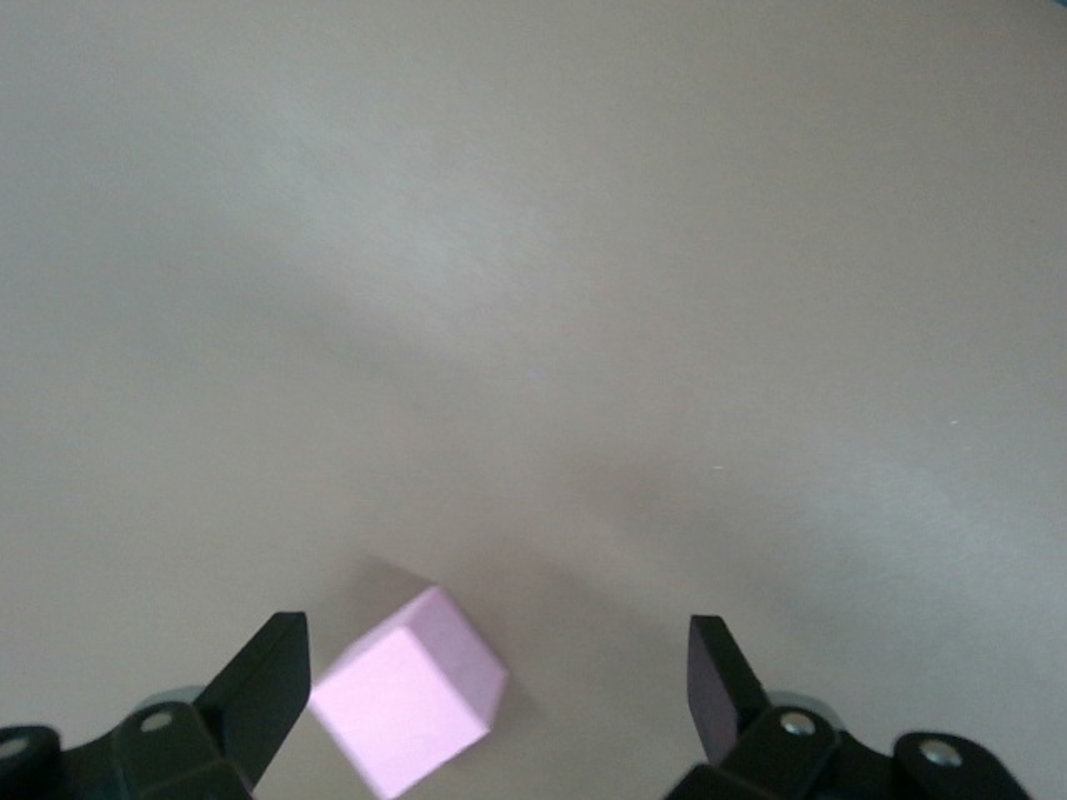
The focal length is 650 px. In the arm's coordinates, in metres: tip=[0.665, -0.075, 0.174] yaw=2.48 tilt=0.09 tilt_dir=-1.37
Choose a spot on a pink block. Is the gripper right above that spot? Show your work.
Pink block: at (412, 692)
Where the gripper would land: (543, 514)
Offset right in the picture ≈ -0.057 m
Offset up in the picture ≈ -0.070 m
Picture right, in the arm's axes = (cos(yaw), sin(yaw)) = (cos(2.48), sin(2.48)) = (-0.789, 0.614)
Picture up, in the arm's axes = (-sin(yaw), cos(yaw)) = (-0.614, -0.789)
Move = offset right × picture right + offset up × picture up = -0.057 × (-0.789, 0.614) + (-0.070) × (-0.614, -0.789) = (0.088, 0.020) m
New position = tip + move = (0.665, -0.075) + (0.088, 0.020) = (0.753, -0.055) m
Distance to move = √(0.088² + 0.020²) = 0.090 m
Lined up (within 0.02 m)? 0.090 ≥ 0.02, so no
